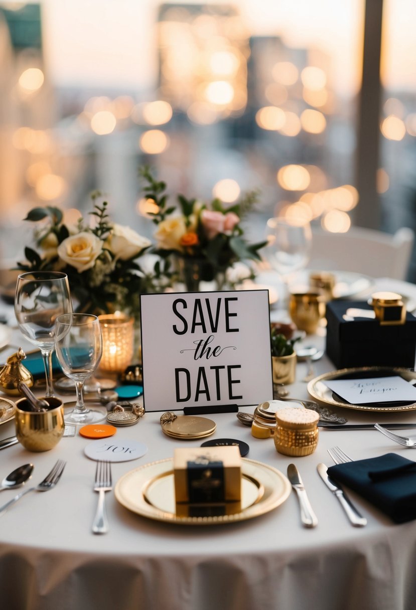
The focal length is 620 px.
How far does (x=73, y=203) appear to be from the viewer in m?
3.86

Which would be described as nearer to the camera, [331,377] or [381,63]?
[331,377]

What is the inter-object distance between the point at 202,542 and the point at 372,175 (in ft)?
9.84

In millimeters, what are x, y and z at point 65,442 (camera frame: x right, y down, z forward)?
(-241, 233, 1045)

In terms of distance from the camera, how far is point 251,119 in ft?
11.9

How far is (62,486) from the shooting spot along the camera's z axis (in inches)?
35.1

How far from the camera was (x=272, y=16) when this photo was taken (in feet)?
11.4

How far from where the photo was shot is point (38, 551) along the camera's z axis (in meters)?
0.75

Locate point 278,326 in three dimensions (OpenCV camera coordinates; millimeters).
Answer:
(170, 51, 1486)

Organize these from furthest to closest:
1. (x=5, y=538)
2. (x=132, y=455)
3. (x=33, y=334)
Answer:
(x=33, y=334), (x=132, y=455), (x=5, y=538)

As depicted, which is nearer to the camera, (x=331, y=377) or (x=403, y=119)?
(x=331, y=377)

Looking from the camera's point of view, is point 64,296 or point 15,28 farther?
point 15,28

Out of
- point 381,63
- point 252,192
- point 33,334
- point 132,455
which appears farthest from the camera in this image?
point 381,63

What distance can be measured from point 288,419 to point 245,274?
1079 millimetres

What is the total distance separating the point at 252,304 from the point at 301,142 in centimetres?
272

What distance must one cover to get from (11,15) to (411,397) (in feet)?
11.0

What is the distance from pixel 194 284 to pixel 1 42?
2741 millimetres

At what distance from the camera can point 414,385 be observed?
4.06ft

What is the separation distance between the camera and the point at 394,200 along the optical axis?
11.8 ft

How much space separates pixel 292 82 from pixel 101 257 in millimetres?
2643

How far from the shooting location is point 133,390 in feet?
4.09

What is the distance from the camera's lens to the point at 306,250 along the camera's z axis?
177 centimetres

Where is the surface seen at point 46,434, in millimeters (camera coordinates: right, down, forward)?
(-257, 207, 983)
